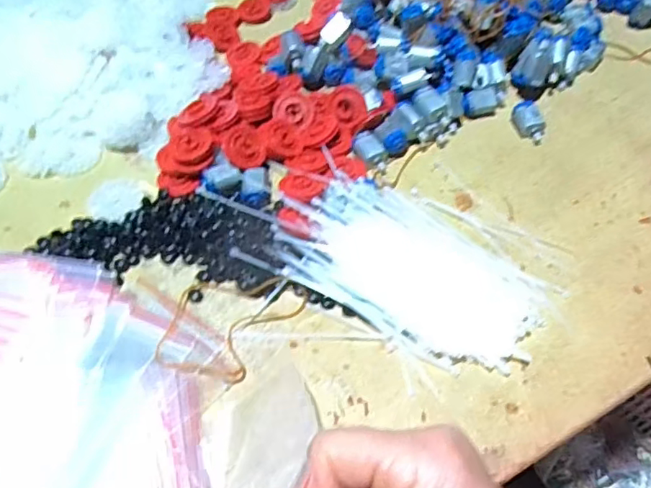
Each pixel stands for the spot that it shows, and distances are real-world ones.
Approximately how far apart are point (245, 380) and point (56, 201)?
0.666 ft

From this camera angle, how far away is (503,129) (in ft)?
1.440

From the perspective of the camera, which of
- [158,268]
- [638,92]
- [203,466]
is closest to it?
[203,466]

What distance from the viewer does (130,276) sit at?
0.366m

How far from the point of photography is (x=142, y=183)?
1.336 feet

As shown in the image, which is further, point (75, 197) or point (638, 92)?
point (638, 92)

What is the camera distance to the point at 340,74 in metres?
0.463

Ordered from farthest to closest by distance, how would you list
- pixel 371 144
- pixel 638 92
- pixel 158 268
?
pixel 638 92 > pixel 371 144 > pixel 158 268

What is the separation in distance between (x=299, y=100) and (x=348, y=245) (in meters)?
0.143

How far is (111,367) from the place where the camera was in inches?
12.79

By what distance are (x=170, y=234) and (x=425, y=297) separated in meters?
0.174

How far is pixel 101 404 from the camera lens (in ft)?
1.025

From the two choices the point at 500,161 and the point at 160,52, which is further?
the point at 160,52

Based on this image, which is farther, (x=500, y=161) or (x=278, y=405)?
(x=500, y=161)

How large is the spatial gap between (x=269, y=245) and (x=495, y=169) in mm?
185

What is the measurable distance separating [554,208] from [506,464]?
0.615 feet

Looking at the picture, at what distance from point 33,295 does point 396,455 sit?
254 mm

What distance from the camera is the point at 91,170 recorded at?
420mm

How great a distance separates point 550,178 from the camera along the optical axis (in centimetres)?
40.9

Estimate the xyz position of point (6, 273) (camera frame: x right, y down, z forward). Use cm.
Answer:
(-20.1, 1.9, 34.7)

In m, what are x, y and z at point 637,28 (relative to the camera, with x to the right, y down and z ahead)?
(0.286, -0.198, 0.505)

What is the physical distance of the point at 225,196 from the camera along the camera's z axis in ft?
1.286

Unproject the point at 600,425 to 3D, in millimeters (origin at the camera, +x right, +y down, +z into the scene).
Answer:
(451, 298, 901)
